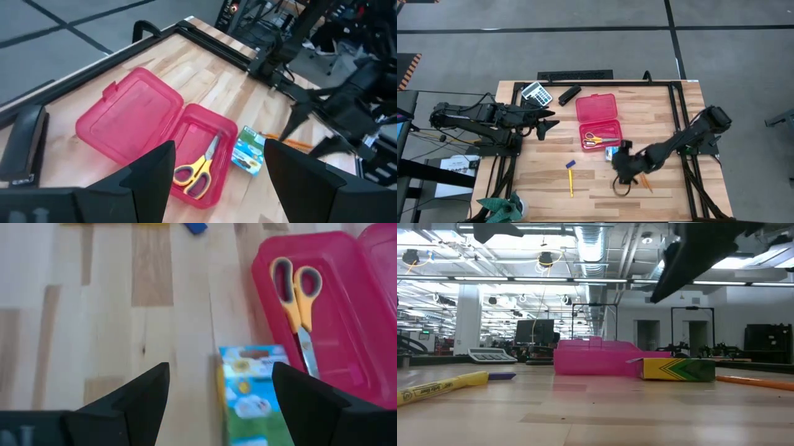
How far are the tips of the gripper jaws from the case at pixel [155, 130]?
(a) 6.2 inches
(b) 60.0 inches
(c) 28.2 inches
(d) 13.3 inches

d

